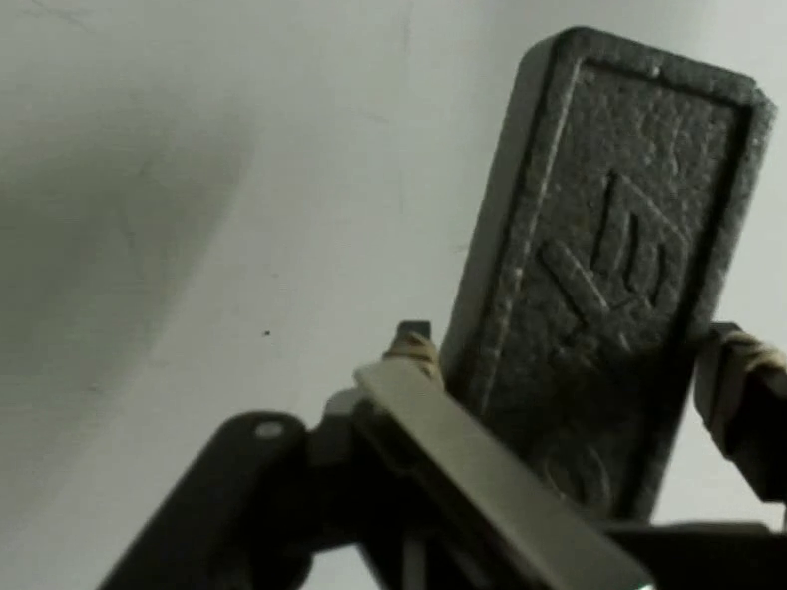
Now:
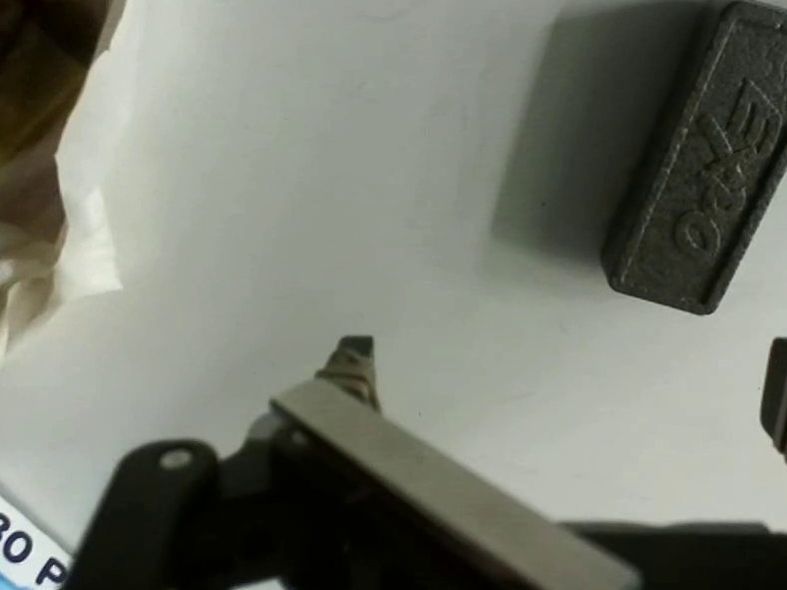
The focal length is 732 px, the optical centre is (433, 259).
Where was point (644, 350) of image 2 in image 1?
hidden
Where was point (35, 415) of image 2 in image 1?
out of view
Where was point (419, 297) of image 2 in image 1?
[122, 489]
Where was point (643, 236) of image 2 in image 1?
hidden
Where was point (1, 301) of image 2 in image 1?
out of view
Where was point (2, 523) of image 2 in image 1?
out of view
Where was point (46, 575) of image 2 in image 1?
out of view
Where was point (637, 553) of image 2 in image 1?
on the gripper
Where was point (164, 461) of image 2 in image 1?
on the gripper
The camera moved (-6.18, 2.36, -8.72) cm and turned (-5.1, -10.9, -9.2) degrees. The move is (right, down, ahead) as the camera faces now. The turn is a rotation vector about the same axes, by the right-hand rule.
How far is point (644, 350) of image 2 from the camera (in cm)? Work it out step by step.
Same point in image 1: hidden, so can't triangulate
Depth ≈ 36.6 cm
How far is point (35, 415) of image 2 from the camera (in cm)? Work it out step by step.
Same point in image 1: out of view, so can't triangulate
Depth ≈ 42.8 cm
